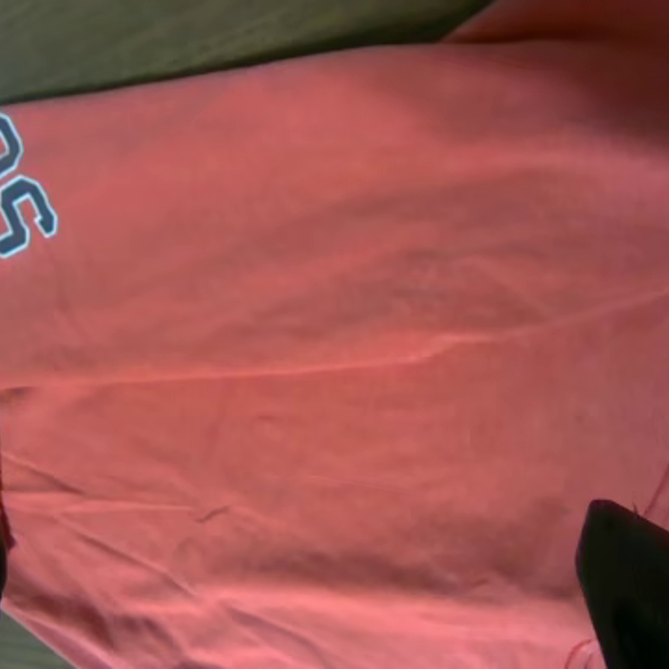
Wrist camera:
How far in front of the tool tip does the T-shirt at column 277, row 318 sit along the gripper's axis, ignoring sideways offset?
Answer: Roughly 16.6 cm.
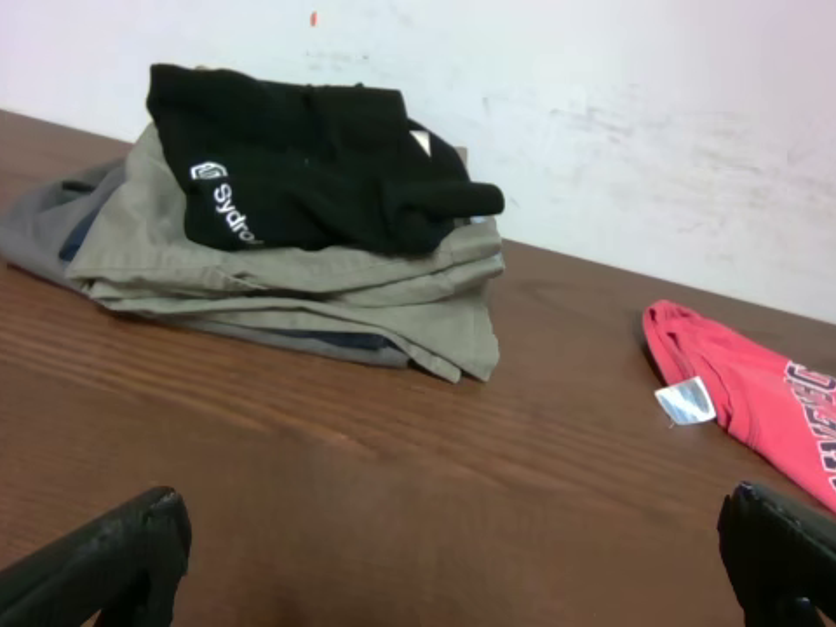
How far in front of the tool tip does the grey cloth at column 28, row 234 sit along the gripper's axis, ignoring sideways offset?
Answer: Roughly 28.4 cm.
